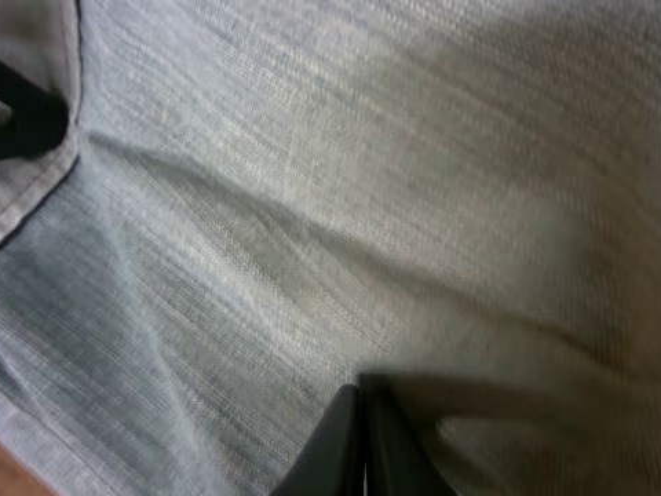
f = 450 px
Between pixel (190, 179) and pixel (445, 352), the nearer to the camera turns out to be pixel (445, 352).
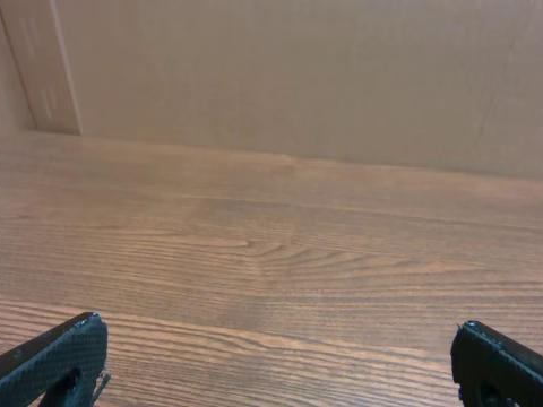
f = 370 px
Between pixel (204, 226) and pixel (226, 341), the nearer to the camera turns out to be pixel (226, 341).
